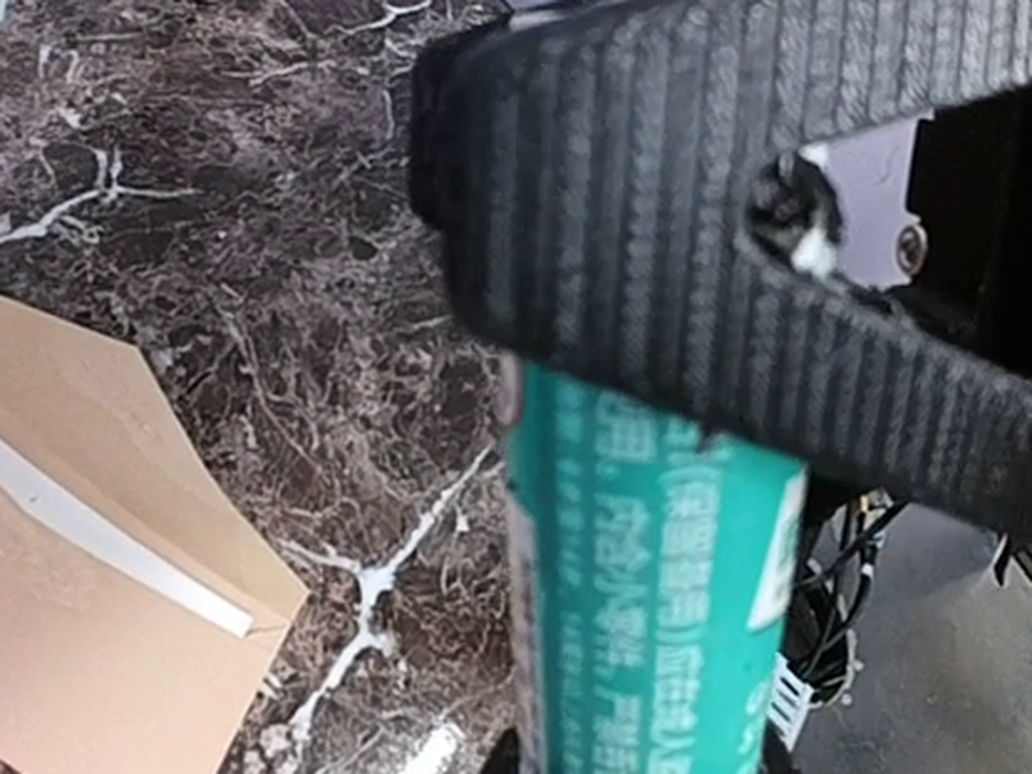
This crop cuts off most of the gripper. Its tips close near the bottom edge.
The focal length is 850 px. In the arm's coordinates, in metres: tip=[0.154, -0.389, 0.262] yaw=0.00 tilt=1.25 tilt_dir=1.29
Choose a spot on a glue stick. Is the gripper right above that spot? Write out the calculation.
Glue stick: at (653, 628)
Spot straight below the gripper: (639, 760)
Gap right in the image ~ -0.029 m
Gap up in the image ~ 0.001 m
Image right, in the arm's axes = (cos(yaw), sin(yaw)) = (cos(0.00), sin(0.00)) = (1.000, 0.000)
Image up, in the arm's axes = (-sin(yaw), cos(yaw)) = (0.000, 1.000)
Move = gap right * image right + gap up * image up = -0.029 * (1.000, 0.000) + 0.001 * (0.000, 1.000) = (-0.029, 0.001) m
Target = tip + move = (0.154, -0.389) + (-0.029, 0.001) = (0.125, -0.388) m
Distance to move = sqrt((-0.029)**2 + 0.001**2) = 0.029 m
Lined up (within 0.02 m)? 0.029 >= 0.02, so no
